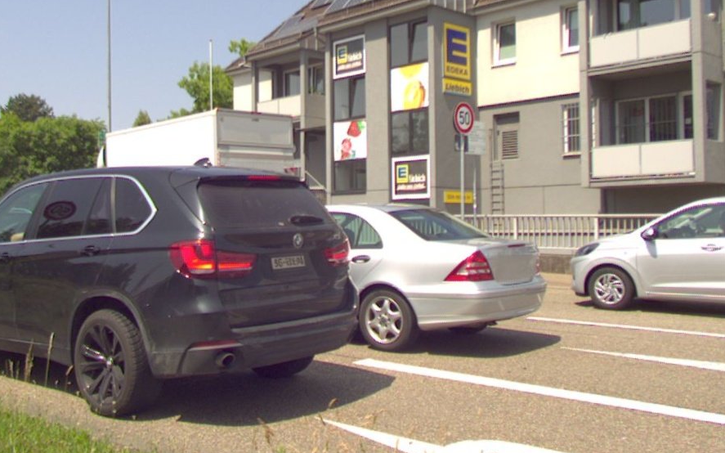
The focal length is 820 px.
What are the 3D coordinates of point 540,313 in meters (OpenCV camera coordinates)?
(1.50, 0.73, 7.35)

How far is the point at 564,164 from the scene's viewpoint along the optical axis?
26.5 metres

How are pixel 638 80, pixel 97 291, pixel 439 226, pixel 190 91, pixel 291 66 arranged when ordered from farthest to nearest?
pixel 190 91 > pixel 291 66 > pixel 638 80 > pixel 439 226 > pixel 97 291

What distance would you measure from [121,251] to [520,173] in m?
23.3

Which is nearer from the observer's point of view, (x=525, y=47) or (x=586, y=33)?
(x=525, y=47)

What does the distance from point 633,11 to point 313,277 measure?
75.0ft

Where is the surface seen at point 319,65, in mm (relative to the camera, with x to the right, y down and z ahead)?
(-1827, -6516, 34016)

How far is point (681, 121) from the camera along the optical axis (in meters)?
24.2

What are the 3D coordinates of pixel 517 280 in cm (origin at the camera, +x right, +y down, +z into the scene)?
(131, 45, 736)

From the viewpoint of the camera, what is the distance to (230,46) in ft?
158

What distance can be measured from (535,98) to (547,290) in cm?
2054

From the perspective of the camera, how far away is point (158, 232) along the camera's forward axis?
521 cm

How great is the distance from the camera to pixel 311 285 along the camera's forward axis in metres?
5.27

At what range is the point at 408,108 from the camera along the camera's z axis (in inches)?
1088

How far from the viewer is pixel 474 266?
748 centimetres

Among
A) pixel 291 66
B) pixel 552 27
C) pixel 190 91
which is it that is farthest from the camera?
pixel 190 91

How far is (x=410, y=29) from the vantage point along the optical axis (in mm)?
30046

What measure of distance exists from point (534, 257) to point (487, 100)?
70.5ft

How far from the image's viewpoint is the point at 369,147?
28.6 metres

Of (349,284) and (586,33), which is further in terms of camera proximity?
(586,33)

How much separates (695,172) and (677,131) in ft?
13.0

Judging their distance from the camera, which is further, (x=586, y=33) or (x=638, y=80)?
(x=586, y=33)

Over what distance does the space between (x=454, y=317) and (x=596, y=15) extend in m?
20.3
